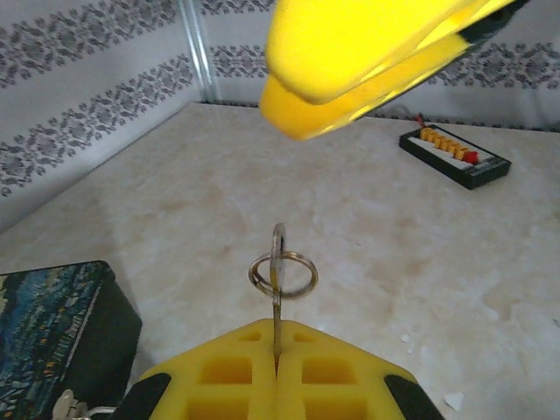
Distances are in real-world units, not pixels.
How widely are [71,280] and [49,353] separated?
6.7cm

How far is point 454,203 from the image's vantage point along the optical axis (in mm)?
423

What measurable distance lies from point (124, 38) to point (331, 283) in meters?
0.60

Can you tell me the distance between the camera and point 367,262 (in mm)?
370

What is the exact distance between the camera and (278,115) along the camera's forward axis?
3.66 inches

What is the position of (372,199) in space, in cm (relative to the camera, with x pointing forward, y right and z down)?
(45.1, 12.8, -1.8)

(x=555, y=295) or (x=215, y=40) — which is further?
(x=215, y=40)

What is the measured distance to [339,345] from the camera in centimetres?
7.6

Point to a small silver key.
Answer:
(279, 254)

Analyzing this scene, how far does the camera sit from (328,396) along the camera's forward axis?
0.06 metres

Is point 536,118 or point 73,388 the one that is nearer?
point 73,388

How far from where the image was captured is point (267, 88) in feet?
0.30

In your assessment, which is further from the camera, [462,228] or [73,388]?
[462,228]

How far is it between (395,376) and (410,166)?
475mm

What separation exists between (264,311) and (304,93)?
0.30 metres

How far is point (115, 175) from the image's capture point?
1.948 ft

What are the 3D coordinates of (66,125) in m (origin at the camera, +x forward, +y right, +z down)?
(0.575, -0.351, -0.147)

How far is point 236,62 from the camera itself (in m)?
0.78
